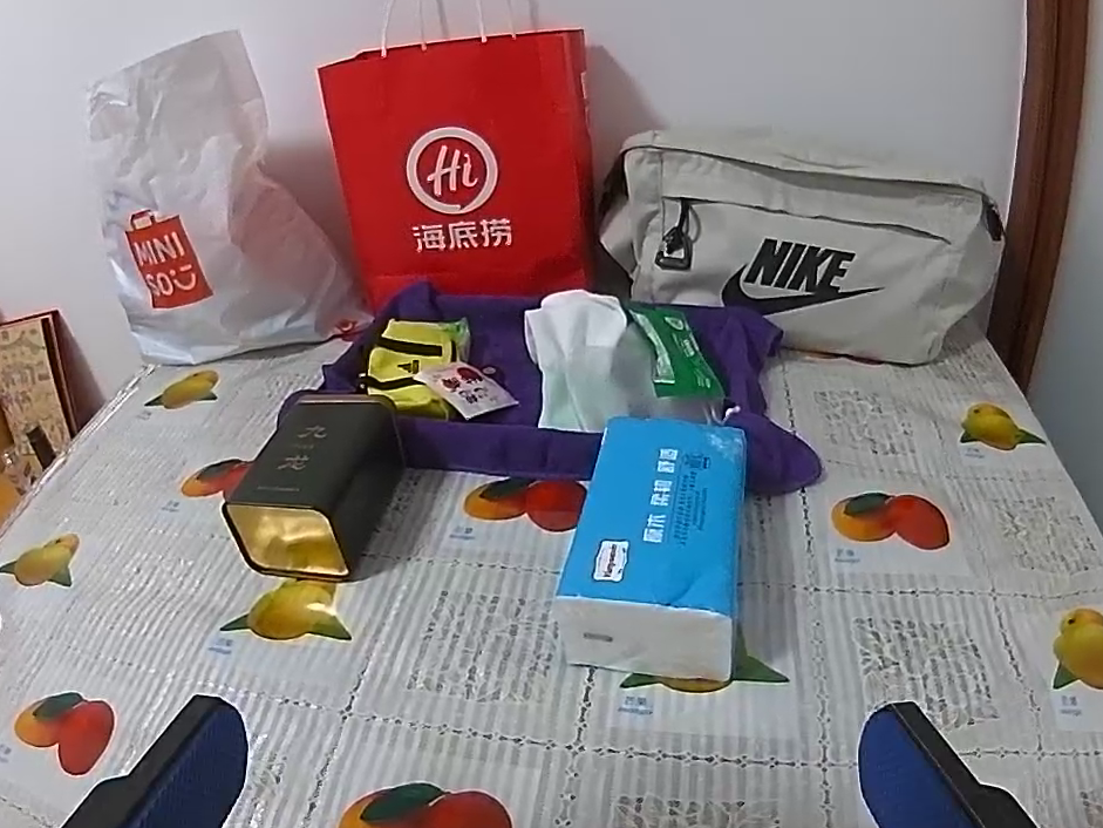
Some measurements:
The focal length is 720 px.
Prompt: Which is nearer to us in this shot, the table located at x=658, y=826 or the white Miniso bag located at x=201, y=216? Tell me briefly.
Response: The table is the nearer one.

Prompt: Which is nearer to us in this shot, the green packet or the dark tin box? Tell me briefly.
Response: The dark tin box is the nearer one.

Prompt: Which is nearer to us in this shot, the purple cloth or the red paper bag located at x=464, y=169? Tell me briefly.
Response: The purple cloth is the nearer one.

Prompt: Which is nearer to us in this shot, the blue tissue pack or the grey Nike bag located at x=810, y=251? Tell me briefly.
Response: The blue tissue pack is the nearer one.

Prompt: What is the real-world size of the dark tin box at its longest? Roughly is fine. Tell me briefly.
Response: I'd put the dark tin box at 139 mm.

